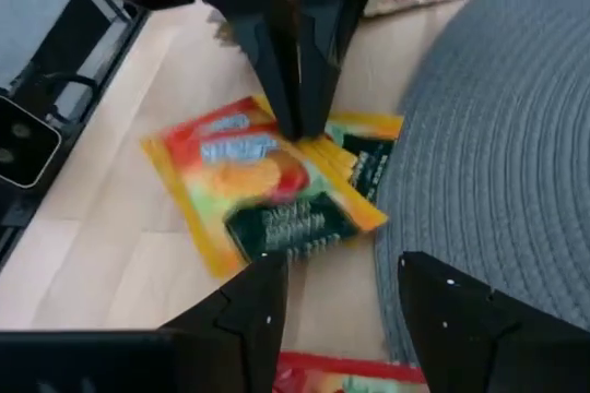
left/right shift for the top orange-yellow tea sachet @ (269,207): Left 2.7 cm.
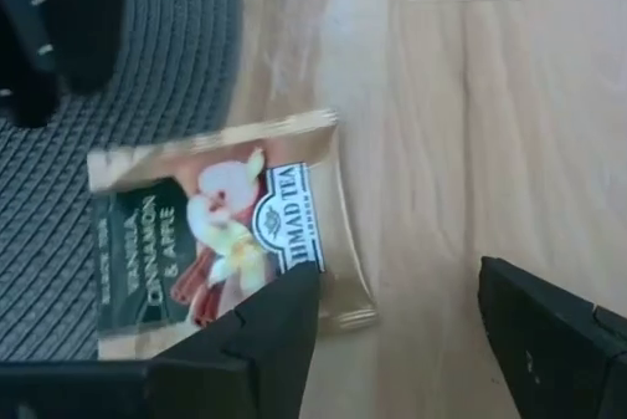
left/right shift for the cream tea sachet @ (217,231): Left 5.4 cm.
